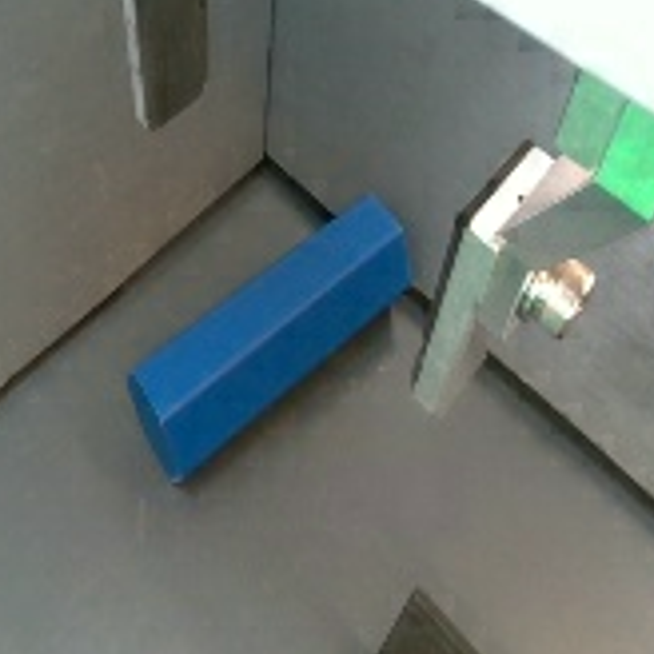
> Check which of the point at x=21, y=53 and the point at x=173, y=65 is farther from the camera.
the point at x=21, y=53
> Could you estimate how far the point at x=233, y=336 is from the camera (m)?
about 0.294m
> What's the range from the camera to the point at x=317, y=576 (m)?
about 0.290m
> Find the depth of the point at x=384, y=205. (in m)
about 0.375m
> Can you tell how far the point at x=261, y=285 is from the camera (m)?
about 0.310m
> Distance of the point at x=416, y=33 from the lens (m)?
about 0.369m
